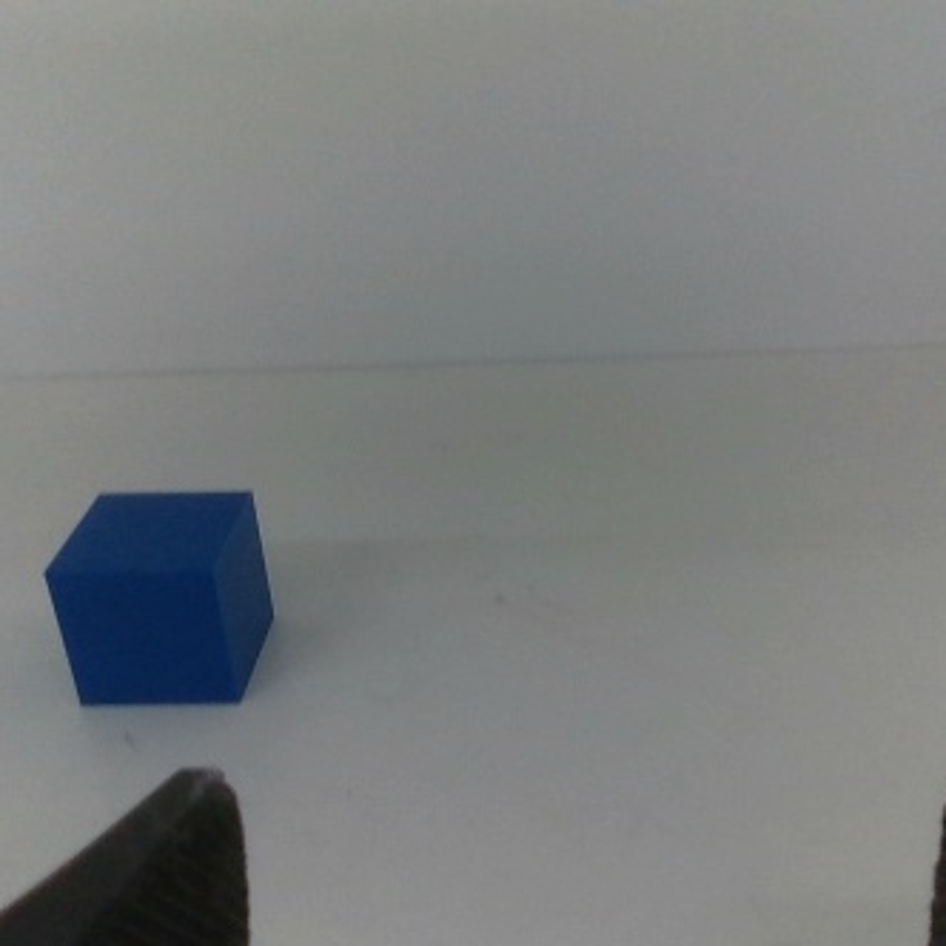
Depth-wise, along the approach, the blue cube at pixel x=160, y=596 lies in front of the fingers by 25.7cm.
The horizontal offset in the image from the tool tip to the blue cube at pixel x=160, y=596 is 11.8cm to the left.
